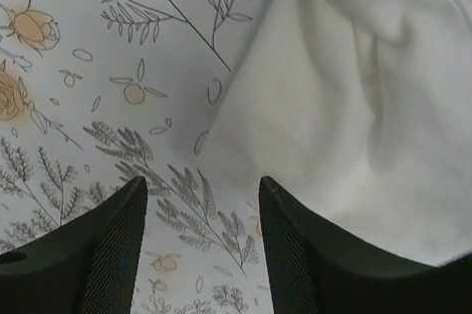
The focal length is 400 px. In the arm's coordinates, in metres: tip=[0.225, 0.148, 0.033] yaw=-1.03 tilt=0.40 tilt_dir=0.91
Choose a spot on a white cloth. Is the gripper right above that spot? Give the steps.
White cloth: pixel (376, 96)
Where the gripper would land: (211, 150)
Offset right in the image ≈ 0.062 m
Offset up in the image ≈ 0.032 m
Image right, in the arm's axes = (cos(yaw), sin(yaw)) = (cos(-1.03), sin(-1.03)) = (0.515, -0.857)
Image up, in the arm's axes = (-sin(yaw), cos(yaw)) = (0.857, 0.515)
Move = offset right · image right + offset up · image up = 0.062 · (0.515, -0.857) + 0.032 · (0.857, 0.515) = (0.059, -0.037) m
Goal = tip + move = (0.225, 0.148) + (0.059, -0.037) = (0.284, 0.111) m
Distance to move = √(0.059² + (-0.037)²) = 0.070 m
Lined up (within 0.02 m)? 0.070 ≥ 0.02, so no
